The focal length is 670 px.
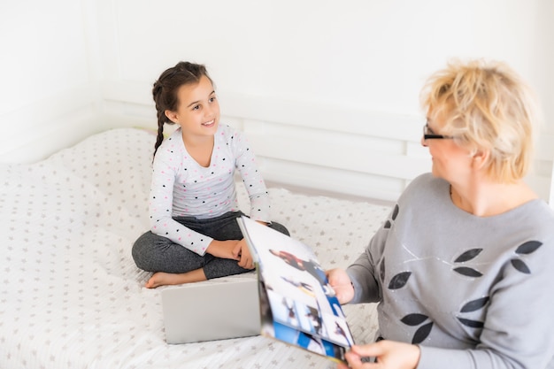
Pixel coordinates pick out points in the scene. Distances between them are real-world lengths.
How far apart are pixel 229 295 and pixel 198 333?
123 millimetres

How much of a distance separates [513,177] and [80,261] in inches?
50.8

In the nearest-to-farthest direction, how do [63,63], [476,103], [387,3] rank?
[476,103] → [387,3] → [63,63]

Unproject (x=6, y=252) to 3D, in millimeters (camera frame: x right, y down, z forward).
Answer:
(-758, 191, 1888)

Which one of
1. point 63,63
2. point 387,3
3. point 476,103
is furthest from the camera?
point 63,63

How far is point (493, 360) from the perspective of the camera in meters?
1.09

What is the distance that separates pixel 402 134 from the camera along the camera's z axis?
225cm

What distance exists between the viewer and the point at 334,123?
7.68 feet

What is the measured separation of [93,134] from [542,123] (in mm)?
1960

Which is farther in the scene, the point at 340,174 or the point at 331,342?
the point at 340,174

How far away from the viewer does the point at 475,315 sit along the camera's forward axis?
45.2 inches

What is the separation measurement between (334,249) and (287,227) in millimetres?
205

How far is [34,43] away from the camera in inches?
94.1

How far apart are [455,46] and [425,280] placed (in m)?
1.13

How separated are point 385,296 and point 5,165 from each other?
4.72 ft

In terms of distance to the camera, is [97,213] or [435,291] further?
[97,213]

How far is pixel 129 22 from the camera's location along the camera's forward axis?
8.56ft

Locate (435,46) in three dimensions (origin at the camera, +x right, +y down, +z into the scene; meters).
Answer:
(0.51, -0.44, 2.14)

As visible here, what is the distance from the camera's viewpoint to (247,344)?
1.53m

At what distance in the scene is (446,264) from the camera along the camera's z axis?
118 cm

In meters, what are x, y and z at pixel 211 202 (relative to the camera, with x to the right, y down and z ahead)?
(-0.19, 0.05, 1.95)

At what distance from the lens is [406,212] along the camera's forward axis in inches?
49.9
